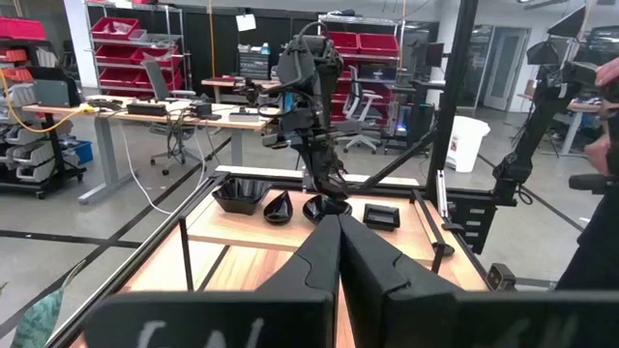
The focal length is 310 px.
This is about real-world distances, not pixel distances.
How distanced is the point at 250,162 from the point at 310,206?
107.91 inches

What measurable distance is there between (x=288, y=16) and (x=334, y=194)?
3.665 metres

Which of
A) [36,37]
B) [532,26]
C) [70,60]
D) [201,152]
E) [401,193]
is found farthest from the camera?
[532,26]

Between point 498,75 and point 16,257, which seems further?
point 498,75

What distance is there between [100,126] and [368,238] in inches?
116.76

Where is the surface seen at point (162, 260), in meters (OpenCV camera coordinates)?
(-0.316, 0.177, 0.660)

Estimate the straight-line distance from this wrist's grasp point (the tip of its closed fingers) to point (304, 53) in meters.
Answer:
0.468

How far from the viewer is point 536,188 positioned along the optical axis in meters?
3.282

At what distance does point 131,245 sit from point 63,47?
3497 millimetres

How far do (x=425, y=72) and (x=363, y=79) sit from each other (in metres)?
0.730

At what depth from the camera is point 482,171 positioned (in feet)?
11.440

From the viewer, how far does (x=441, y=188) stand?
0.950m

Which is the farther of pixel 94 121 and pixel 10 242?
pixel 94 121

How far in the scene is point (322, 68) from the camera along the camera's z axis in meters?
0.574

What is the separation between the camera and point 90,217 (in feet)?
7.511

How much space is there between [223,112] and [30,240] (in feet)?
4.892

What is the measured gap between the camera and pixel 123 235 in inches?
82.53

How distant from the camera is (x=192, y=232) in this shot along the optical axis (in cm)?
50.6

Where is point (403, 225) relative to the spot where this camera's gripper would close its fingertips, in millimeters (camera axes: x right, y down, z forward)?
(155, 69, 456)

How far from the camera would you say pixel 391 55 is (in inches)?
145.79

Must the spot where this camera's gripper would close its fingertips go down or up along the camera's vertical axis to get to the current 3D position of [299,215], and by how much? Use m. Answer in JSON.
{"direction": "down", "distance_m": 0.050}

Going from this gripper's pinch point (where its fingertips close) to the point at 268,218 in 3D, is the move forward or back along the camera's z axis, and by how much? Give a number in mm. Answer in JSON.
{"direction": "forward", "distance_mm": 424}

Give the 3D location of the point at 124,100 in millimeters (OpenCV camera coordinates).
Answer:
(-1480, -607, 2446)

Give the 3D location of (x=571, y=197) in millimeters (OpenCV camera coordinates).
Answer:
(2605, 208, 3116)

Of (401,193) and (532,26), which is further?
(532,26)

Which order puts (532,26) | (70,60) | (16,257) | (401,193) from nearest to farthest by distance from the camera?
(401,193) < (16,257) < (70,60) < (532,26)

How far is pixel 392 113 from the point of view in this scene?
3.858m
